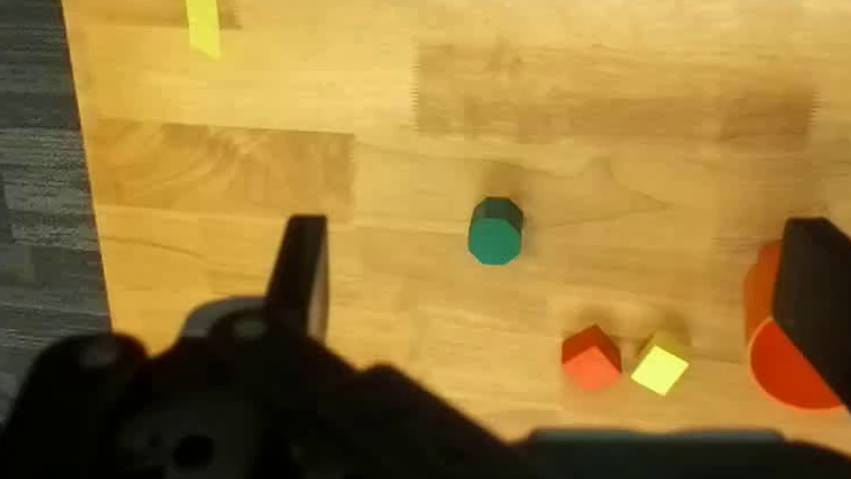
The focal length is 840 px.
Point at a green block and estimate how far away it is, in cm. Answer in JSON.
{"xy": [495, 236], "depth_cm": 59.5}
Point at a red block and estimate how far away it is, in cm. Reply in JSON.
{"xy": [591, 358], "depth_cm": 62.8}
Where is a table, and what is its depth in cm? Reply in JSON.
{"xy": [619, 97], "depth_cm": 58.4}
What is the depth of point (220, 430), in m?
0.114
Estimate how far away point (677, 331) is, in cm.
63.8
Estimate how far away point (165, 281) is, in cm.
72.2
